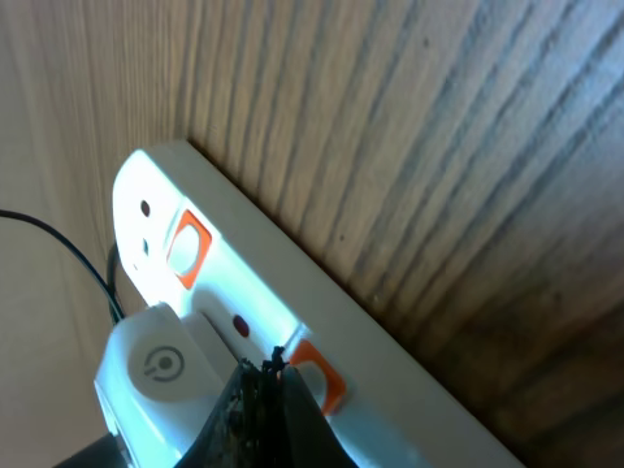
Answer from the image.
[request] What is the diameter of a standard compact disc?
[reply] A standard compact disc is 12 centimetres across.
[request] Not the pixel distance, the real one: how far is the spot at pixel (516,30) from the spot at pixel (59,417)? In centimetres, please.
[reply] ~90.4 cm
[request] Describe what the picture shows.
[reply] A white power strip with orange-framed switches and a white plug in it lies on a wood-grained surface, with dark gripper tips at the bottom edge.
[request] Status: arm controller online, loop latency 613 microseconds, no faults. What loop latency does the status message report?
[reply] The reported loop latency is 613 microseconds.
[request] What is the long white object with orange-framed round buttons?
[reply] It looks like a power strip with switches.
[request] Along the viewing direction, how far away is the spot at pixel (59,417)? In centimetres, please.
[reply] ~73.0 cm
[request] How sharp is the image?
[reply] Rather soft and slightly blurry.
